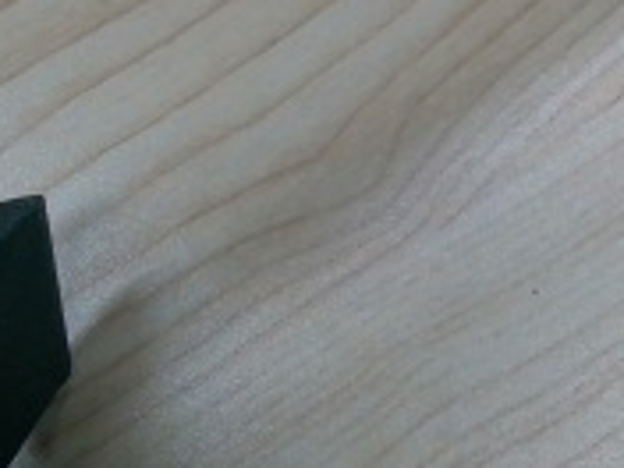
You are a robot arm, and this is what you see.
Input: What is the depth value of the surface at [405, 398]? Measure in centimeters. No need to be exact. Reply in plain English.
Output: Around 13 cm.
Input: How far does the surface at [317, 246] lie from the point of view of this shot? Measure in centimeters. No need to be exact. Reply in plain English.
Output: Its depth is about 14 cm.
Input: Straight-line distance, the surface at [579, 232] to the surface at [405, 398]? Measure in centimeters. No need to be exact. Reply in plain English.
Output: About 4 cm apart.
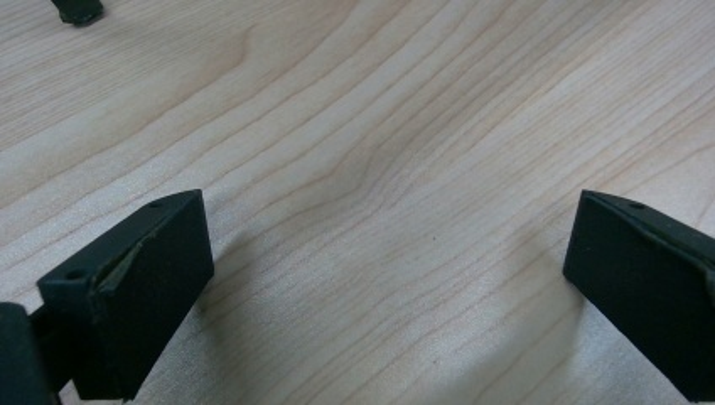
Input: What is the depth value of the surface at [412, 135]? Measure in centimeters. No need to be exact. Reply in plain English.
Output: Around 16 cm.
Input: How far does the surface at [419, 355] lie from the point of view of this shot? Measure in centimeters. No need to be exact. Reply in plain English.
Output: Its depth is about 12 cm.
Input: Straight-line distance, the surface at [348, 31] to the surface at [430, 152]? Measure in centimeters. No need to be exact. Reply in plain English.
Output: About 8 cm apart.
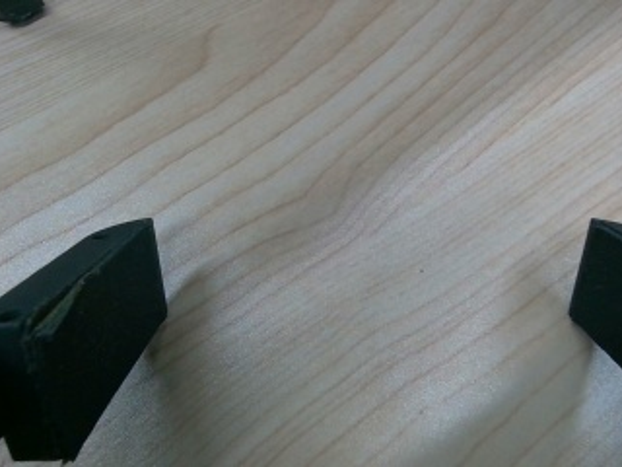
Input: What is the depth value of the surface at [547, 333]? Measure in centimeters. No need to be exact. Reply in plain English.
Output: Around 13 cm.
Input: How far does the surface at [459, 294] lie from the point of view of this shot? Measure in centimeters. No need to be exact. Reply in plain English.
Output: Its depth is about 13 cm.
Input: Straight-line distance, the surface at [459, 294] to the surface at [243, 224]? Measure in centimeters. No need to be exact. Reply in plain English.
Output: About 7 cm apart.
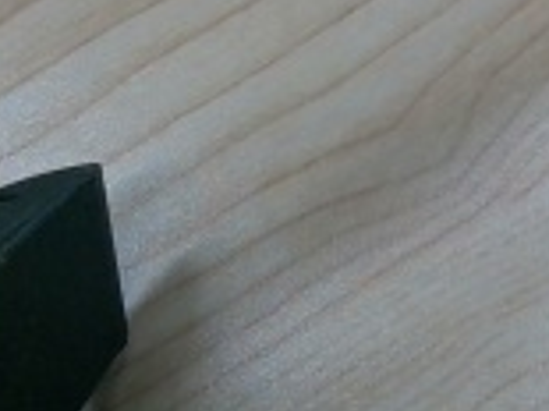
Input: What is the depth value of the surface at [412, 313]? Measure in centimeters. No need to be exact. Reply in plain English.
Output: Around 13 cm.
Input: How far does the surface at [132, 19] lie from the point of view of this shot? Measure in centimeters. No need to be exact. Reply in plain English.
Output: Its depth is about 16 cm.
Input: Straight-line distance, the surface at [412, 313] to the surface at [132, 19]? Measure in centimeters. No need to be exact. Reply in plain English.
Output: About 8 cm apart.
